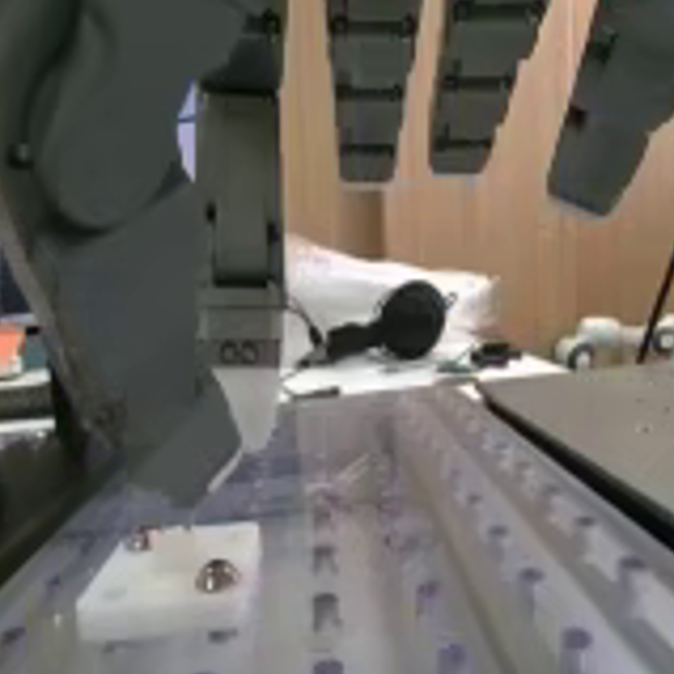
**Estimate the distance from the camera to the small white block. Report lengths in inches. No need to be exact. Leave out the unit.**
5

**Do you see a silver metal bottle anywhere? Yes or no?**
no

